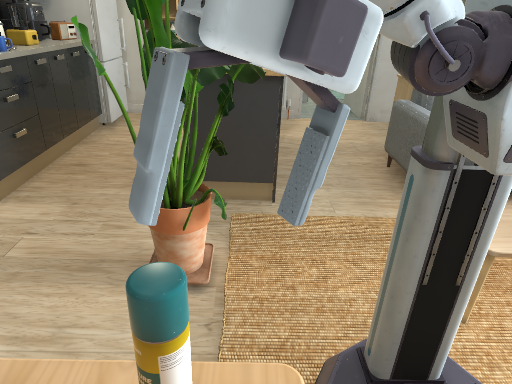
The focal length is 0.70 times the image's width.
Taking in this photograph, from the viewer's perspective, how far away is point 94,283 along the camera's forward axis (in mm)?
1736

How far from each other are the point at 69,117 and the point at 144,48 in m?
2.030

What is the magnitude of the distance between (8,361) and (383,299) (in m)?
0.815

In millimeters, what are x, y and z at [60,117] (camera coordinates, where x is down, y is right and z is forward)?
(-630, -1653, 3085)

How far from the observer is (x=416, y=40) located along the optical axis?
1.528 ft

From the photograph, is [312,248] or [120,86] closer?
[312,248]

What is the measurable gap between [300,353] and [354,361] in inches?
14.36

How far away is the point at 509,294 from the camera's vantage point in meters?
1.783

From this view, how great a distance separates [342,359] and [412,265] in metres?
0.428

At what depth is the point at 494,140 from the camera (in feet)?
1.748

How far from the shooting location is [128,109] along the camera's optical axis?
4.646 meters

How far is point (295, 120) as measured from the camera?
4664 mm

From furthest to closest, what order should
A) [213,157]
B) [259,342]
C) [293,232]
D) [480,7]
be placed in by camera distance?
1. [213,157]
2. [293,232]
3. [259,342]
4. [480,7]

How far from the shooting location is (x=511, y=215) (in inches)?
66.23

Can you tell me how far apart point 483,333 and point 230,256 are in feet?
3.959

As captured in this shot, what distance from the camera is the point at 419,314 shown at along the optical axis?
3.008 ft

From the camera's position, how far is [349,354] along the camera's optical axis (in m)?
1.116

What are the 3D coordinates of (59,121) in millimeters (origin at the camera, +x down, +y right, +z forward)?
(-593, -1654, 3070)

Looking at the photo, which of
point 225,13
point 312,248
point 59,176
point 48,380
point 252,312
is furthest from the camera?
point 59,176

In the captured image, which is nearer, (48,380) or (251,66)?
(48,380)

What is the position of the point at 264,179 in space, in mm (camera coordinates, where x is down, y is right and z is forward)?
(-85, 58, 2489)

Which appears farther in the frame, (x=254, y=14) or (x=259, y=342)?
(x=259, y=342)

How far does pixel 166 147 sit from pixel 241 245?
6.253 feet
